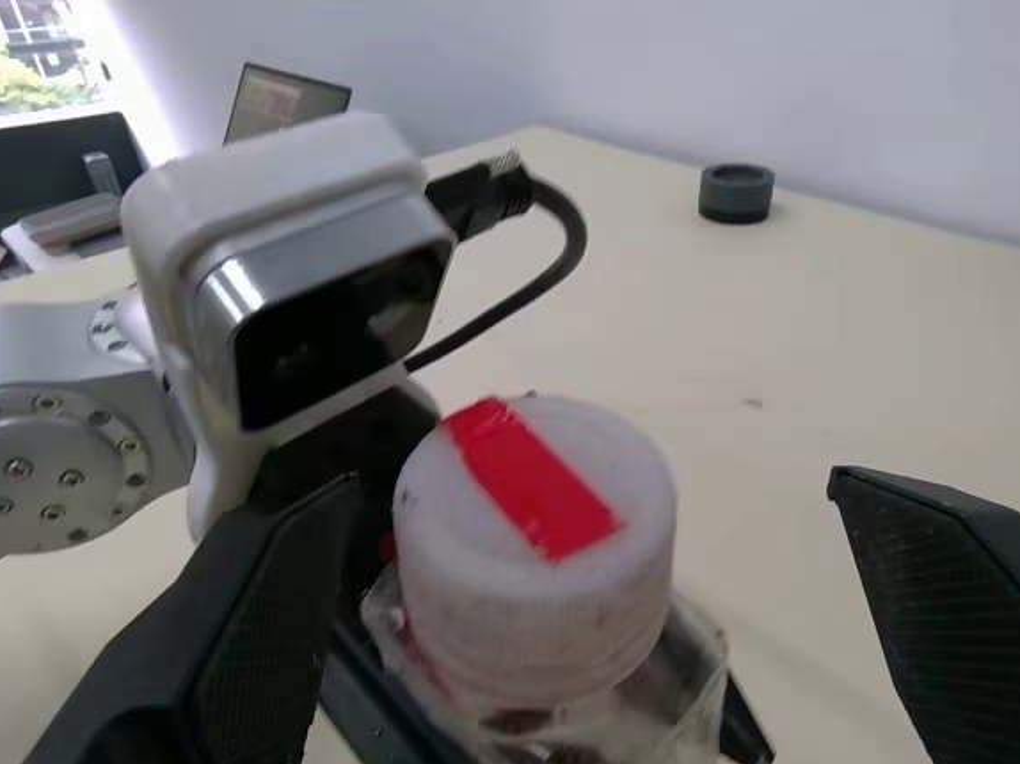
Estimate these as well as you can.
Q1. What's the red label strip's width?
A1. 12 mm

Q2. what is distance of the red label strip to the camera
A2. 100 mm

